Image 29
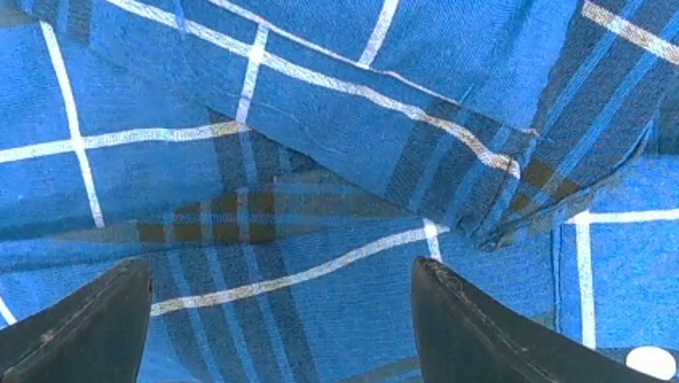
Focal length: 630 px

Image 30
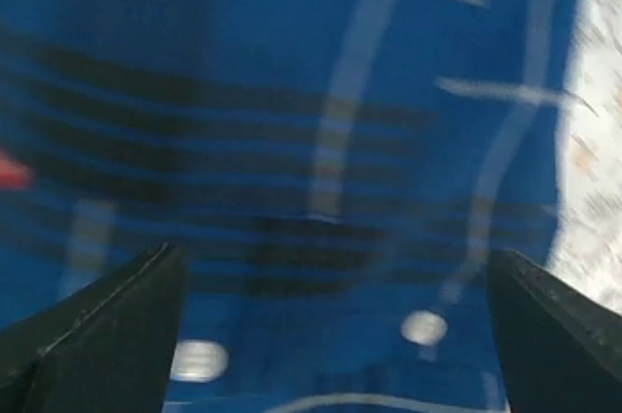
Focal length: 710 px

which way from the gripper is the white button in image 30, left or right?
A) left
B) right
A)
